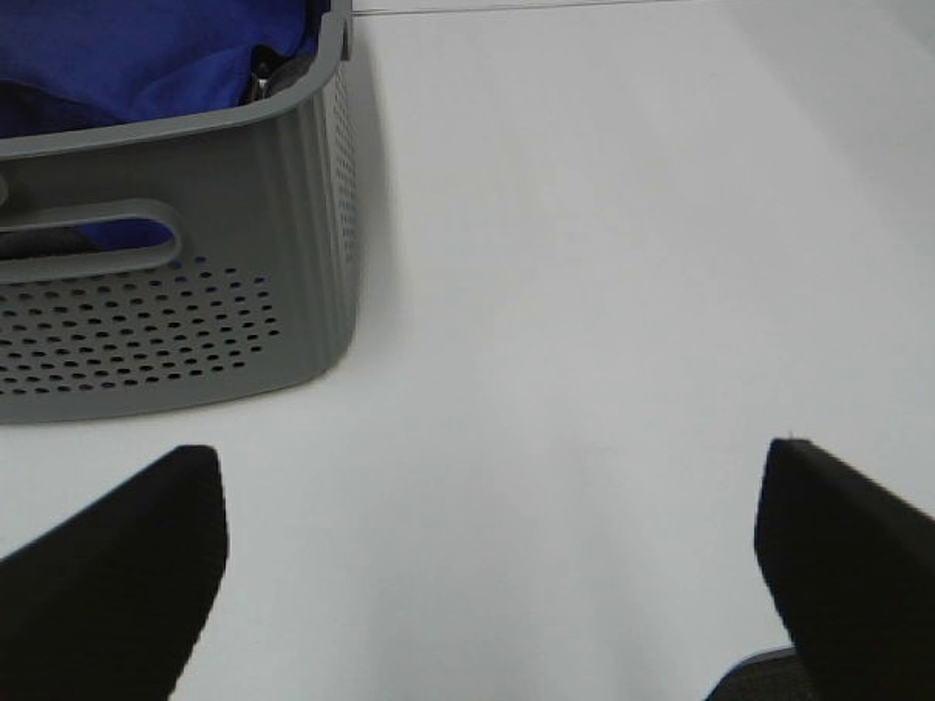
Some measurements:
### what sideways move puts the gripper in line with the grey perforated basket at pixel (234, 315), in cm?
11.6 to the left

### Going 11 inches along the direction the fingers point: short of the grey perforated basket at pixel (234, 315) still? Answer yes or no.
No.

